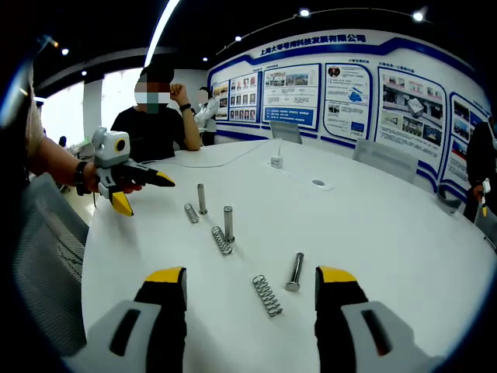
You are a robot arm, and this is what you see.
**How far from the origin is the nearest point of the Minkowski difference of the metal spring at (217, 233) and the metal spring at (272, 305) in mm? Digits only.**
51

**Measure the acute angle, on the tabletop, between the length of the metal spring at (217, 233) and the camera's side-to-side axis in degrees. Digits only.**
60

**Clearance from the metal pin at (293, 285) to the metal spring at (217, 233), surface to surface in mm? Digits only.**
85

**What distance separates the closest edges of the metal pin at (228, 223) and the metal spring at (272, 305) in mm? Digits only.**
70

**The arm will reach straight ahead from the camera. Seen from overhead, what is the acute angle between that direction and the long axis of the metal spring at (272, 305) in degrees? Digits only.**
22

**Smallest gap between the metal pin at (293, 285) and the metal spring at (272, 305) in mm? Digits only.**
14

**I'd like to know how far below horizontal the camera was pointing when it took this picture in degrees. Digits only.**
25

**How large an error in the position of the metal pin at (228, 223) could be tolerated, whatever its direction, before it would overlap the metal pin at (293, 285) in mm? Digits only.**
94

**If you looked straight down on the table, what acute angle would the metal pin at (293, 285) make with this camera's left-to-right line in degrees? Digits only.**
64

